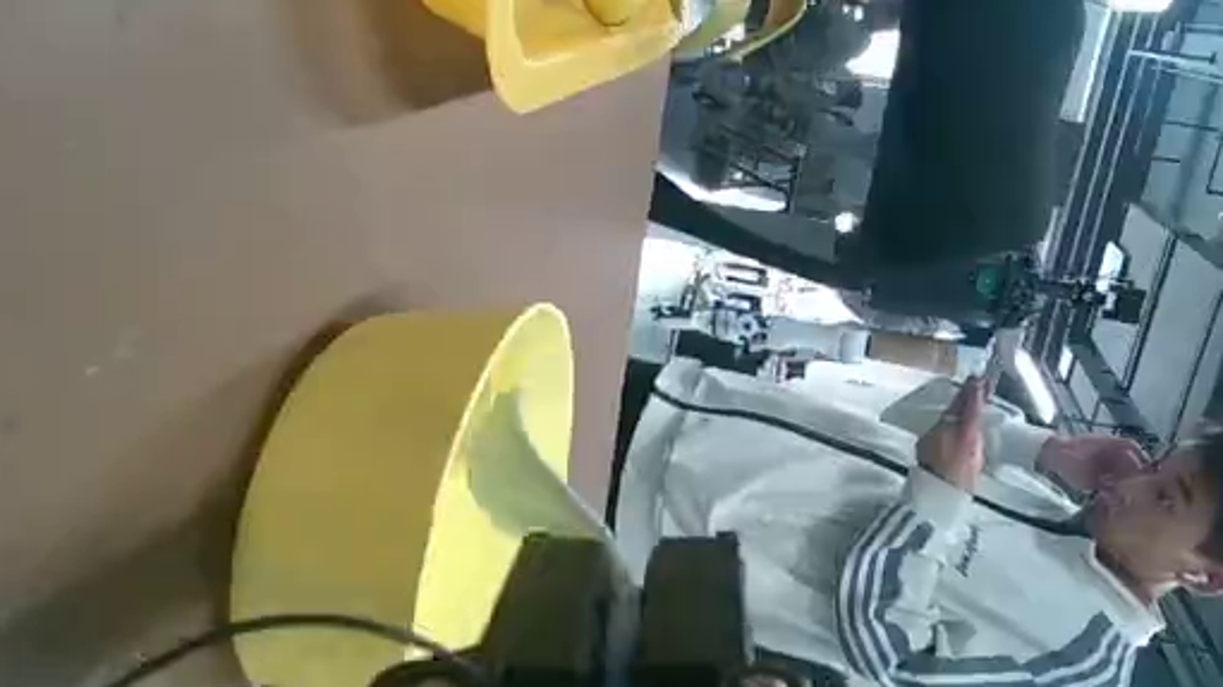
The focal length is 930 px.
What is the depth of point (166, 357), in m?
0.164
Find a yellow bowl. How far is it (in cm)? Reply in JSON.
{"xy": [364, 523], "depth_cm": 18.0}
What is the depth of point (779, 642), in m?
1.126
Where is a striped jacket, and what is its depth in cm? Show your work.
Position in the image: (898, 582)
Endpoints: (620, 507), (1119, 583)
Size in the image = √((1119 - 620)² + (583 - 507)²) = 505 px
Physical size ≈ 67.7 cm
Depth = focal length × physical size / size in the image = 930 × 67.7 / 505 = 124.7 cm
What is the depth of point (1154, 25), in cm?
592.6
